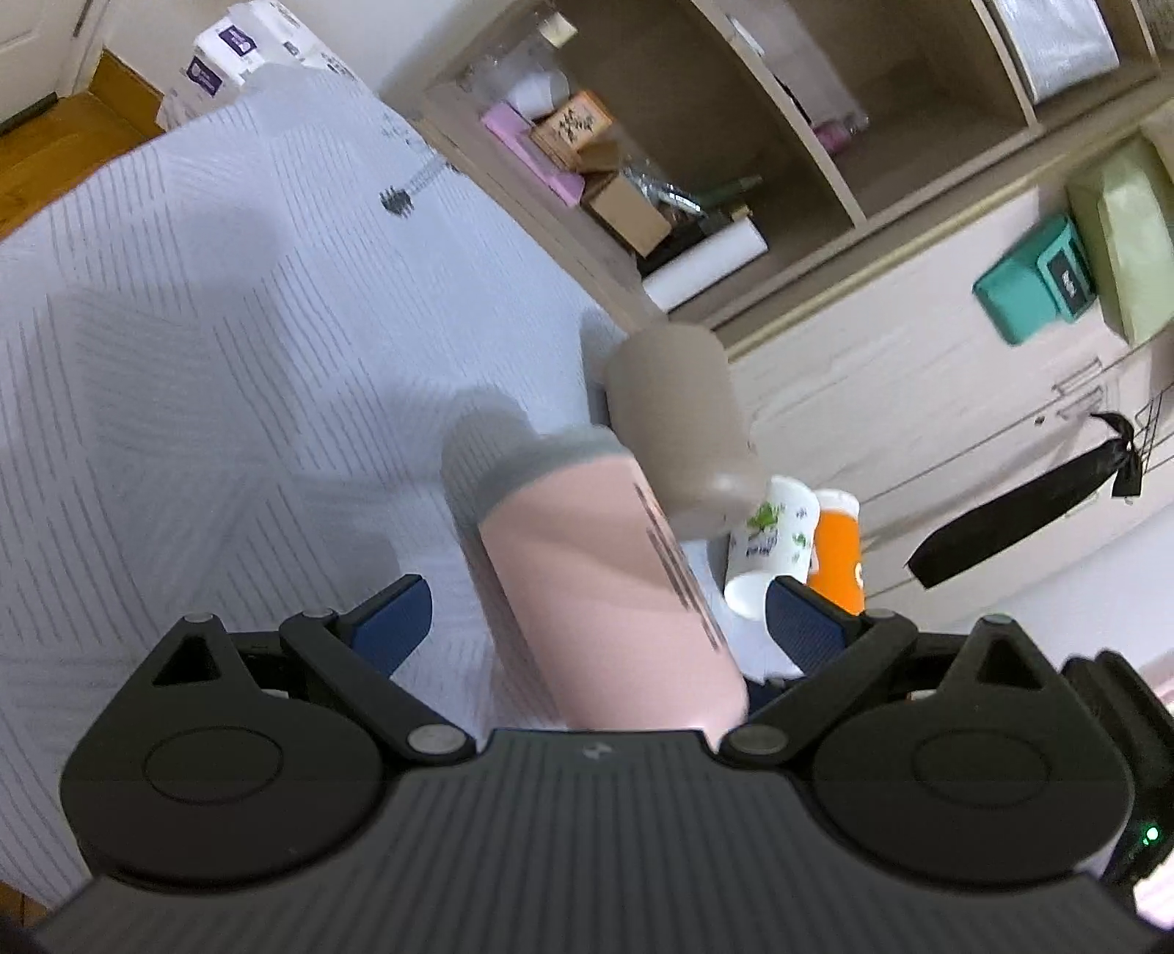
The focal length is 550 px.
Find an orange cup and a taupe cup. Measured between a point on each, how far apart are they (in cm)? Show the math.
Orange cup: at (837, 577), depth ≈ 39.2 cm
Taupe cup: at (674, 409), depth ≈ 27.1 cm
Gap in the image plane ≈ 19.3 cm
Depth gap = 39.2 - 27.1 = 12.1 cm
Straight-line distance = √(gap in the image plane² + depth gap²) = √(19.3² + 12.1²) = 22.8 cm
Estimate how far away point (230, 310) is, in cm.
15.1
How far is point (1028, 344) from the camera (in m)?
0.581
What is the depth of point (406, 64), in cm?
73.6
